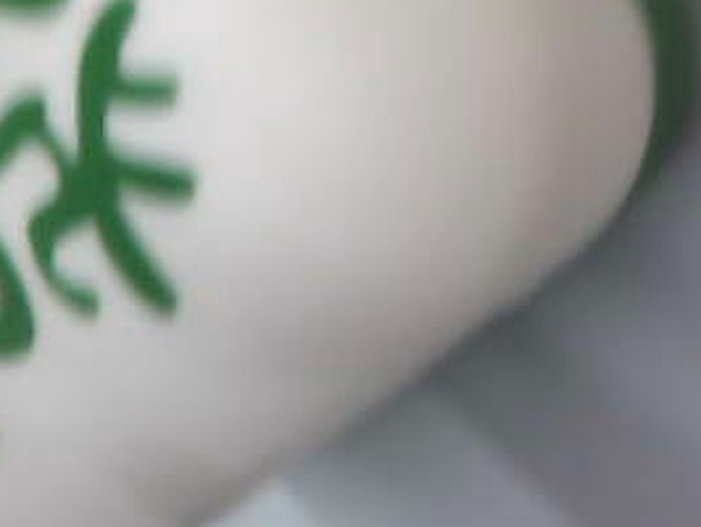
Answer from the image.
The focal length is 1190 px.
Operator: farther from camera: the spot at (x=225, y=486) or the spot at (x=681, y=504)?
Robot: spot at (x=681, y=504)
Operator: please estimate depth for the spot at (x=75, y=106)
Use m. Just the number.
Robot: 0.11
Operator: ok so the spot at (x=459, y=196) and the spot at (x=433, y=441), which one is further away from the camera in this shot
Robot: spot at (x=433, y=441)
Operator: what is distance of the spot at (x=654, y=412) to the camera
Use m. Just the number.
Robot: 0.16
